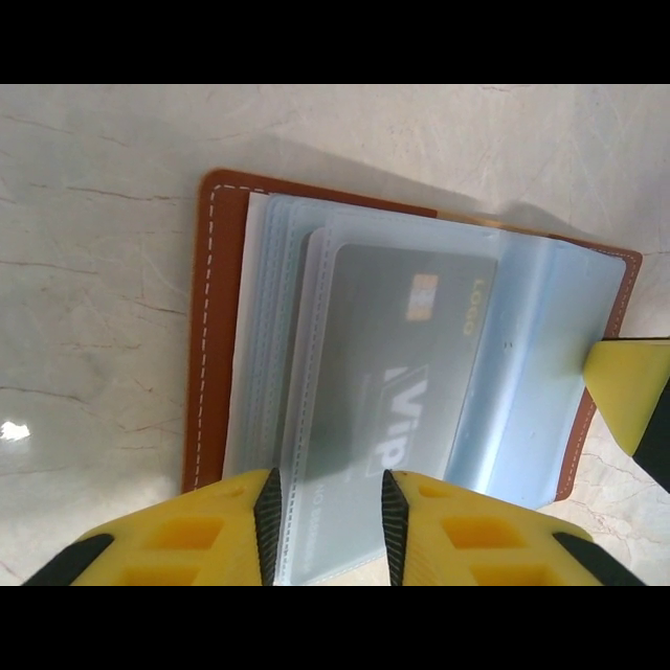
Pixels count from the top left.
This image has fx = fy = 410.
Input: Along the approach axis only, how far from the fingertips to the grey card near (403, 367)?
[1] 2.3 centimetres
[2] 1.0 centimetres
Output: 1
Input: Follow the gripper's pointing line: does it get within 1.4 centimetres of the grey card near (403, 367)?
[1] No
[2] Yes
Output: 1
